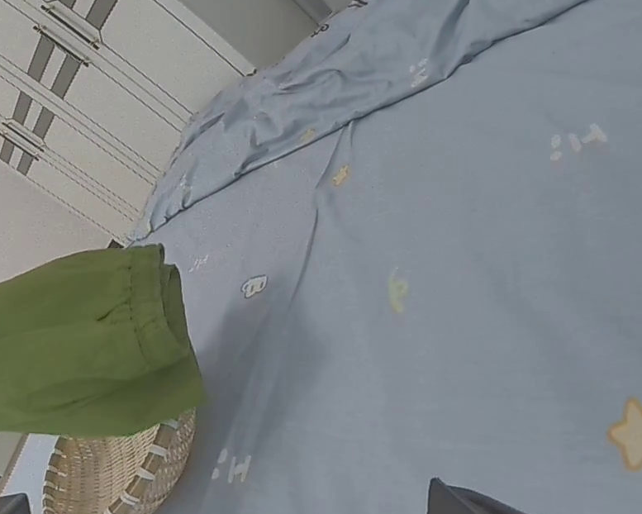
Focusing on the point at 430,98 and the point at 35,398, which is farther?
the point at 430,98

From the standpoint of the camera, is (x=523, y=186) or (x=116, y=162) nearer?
(x=523, y=186)

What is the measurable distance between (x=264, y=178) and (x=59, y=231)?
300.0cm

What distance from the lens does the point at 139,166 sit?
1.770m

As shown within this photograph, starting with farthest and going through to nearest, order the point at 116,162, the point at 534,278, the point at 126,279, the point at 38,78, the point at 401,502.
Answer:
the point at 116,162 → the point at 38,78 → the point at 126,279 → the point at 534,278 → the point at 401,502

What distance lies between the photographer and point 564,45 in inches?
16.76

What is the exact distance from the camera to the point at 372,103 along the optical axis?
2.059 ft

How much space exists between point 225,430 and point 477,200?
0.338 m

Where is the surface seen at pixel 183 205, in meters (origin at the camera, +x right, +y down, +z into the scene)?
(-0.333, -0.130, 1.011)

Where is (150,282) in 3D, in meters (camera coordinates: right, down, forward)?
(-0.172, 0.025, 0.413)

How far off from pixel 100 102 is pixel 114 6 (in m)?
0.453

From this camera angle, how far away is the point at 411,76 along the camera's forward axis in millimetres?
578

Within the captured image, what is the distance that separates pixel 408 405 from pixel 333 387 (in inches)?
3.17

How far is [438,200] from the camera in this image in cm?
42.8

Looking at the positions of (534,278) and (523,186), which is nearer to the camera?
(534,278)

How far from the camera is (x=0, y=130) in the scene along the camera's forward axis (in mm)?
1711

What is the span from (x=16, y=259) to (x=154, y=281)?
3.226m

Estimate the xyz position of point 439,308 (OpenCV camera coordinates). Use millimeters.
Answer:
(97, 41, 351)

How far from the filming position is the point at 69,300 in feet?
1.214

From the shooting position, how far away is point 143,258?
43.5 centimetres

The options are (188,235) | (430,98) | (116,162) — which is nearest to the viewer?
(430,98)

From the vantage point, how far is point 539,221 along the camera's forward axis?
334 millimetres

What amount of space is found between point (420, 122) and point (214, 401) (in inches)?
16.46
